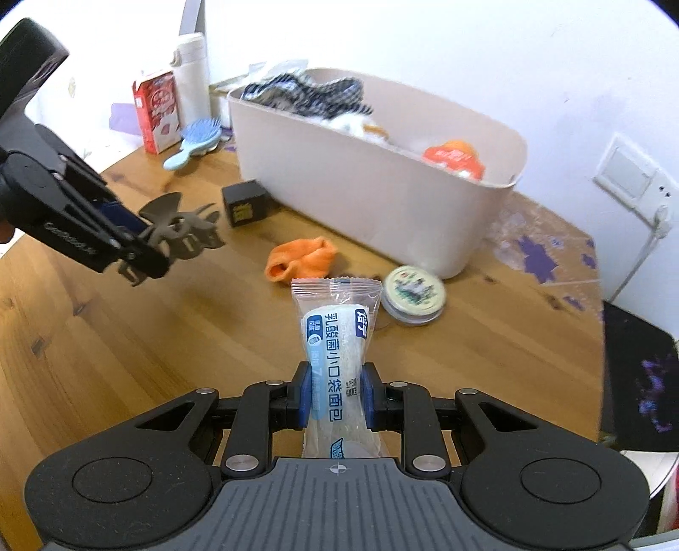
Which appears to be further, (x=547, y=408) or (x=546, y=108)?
(x=546, y=108)

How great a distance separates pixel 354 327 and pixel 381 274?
15.1cm

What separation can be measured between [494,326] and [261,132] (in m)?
0.28

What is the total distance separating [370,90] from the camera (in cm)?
35.5

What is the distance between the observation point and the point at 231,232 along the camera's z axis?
0.30 meters

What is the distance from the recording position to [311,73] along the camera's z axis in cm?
34.6

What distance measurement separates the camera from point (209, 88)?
1.387ft

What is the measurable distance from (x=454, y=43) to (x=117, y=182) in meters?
0.52

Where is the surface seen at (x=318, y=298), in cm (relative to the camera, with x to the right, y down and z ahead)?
(-1.0, 0.0, 14.9)

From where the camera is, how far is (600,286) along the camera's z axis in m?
0.32

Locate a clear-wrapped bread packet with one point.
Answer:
[335,339]

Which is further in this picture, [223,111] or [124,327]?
[223,111]

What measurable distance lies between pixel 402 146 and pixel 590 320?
0.33 metres

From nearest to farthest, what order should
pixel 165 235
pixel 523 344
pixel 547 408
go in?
pixel 165 235
pixel 547 408
pixel 523 344

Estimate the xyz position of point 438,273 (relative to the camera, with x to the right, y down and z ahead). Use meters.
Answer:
(0.086, -0.022, 0.268)

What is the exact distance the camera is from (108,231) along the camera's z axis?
136 millimetres

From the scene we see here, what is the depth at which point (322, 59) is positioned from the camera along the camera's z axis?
1.392 ft

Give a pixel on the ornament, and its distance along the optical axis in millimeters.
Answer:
(183, 231), 198 millimeters

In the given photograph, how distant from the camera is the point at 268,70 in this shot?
1.260ft
